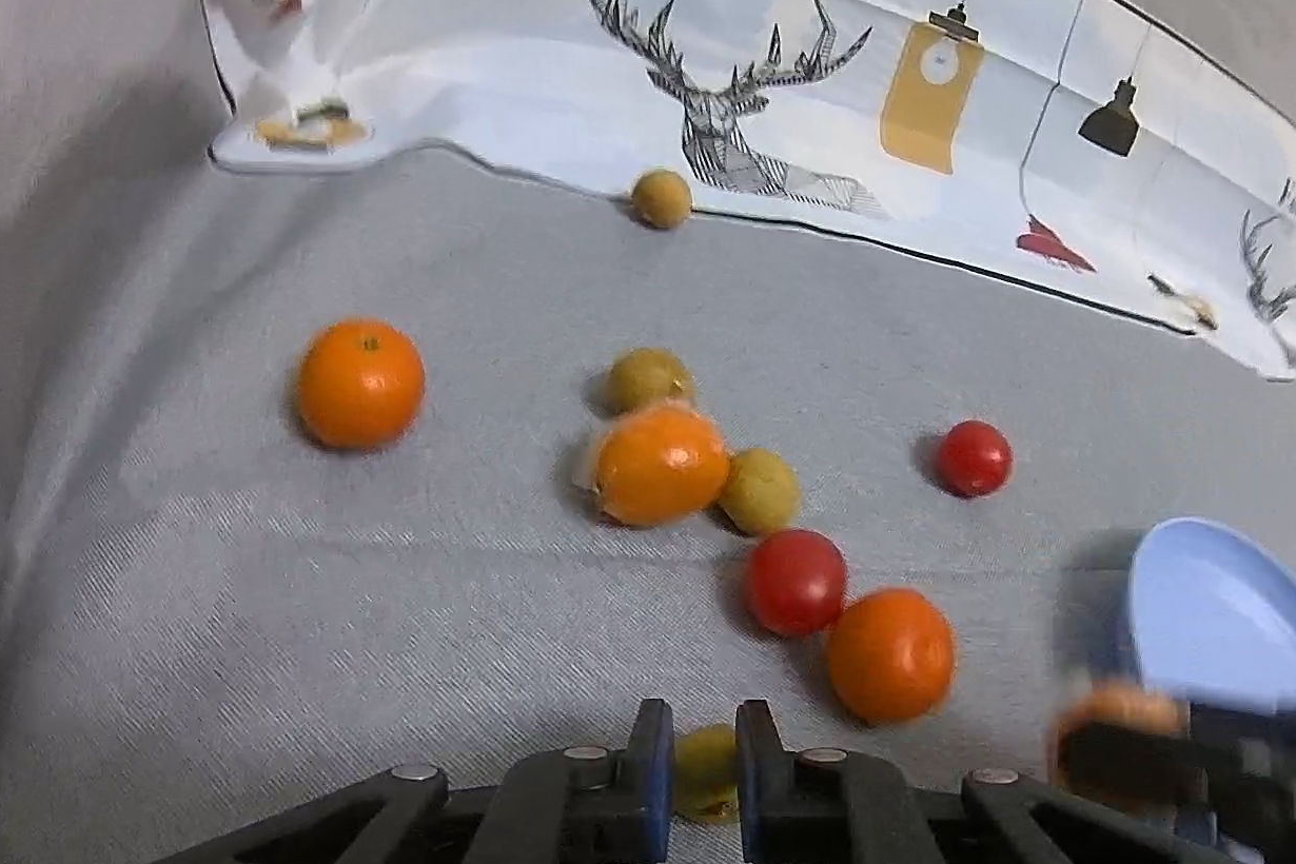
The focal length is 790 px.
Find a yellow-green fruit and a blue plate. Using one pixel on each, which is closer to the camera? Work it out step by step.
Yellow-green fruit: at (763, 492), depth ≈ 23.9 cm
Blue plate: at (1219, 625), depth ≈ 30.6 cm
Compare the depths: 23.9 < 30.6
Closer: yellow-green fruit
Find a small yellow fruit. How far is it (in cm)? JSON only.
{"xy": [664, 192], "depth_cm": 32.9}
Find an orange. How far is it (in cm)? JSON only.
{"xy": [359, 392], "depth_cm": 19.6}
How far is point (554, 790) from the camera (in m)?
0.092
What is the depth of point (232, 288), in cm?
23.3
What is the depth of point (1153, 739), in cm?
12.9
